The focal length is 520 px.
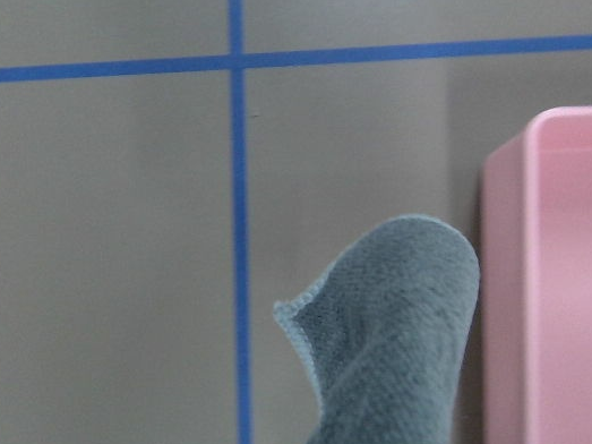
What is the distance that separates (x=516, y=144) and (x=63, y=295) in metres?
0.318

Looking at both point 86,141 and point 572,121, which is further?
point 86,141

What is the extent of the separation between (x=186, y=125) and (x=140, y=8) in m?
0.088

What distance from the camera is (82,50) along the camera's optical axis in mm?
376

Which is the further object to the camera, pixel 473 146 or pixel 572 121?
pixel 473 146

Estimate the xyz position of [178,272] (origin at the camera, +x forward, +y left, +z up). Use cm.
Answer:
(37.6, 8.4, -3.6)

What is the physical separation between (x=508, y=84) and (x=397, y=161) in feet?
0.309

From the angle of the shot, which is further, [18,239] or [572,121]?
[18,239]

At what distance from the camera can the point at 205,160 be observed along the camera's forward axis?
374 millimetres

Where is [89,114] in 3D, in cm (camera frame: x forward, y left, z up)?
(37.7, 14.6, 7.6)

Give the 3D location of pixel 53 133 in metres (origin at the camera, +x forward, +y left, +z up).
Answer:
(0.378, 0.173, 0.063)

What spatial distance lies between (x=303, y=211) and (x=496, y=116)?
0.151 meters

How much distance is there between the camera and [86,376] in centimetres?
38.2

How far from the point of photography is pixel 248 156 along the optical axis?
0.373m

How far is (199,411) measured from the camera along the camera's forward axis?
37.8 centimetres

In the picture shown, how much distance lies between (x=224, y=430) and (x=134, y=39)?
28.7 cm

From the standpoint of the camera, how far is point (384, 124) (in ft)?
1.207

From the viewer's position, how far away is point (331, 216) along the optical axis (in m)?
0.371

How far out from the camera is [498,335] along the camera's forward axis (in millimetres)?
333

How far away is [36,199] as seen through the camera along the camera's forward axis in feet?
1.246

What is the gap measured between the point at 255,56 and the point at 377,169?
0.118 meters
